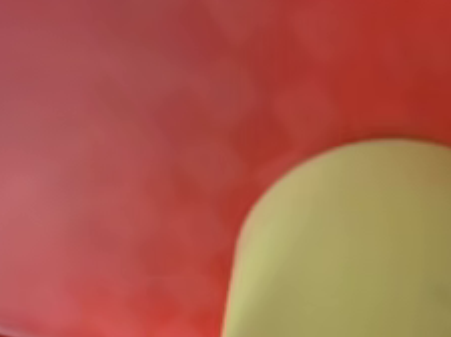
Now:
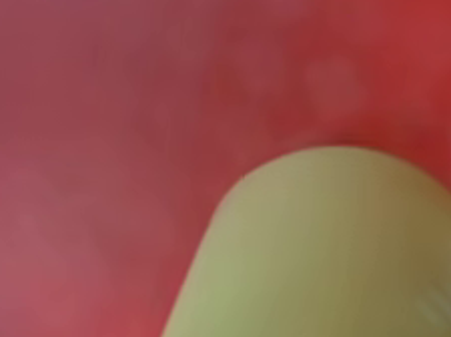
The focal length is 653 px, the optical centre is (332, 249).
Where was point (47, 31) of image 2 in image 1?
out of view
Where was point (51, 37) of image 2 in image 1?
out of view
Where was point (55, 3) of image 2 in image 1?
out of view
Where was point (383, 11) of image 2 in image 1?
out of view
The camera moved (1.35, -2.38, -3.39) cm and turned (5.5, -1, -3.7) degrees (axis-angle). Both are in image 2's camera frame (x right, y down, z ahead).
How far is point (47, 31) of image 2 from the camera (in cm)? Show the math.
In image 1: out of view, so can't triangulate
Depth by eye ≈ 15.7 cm
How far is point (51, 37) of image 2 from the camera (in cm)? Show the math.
In image 1: out of view, so can't triangulate
Depth by eye ≈ 15.7 cm
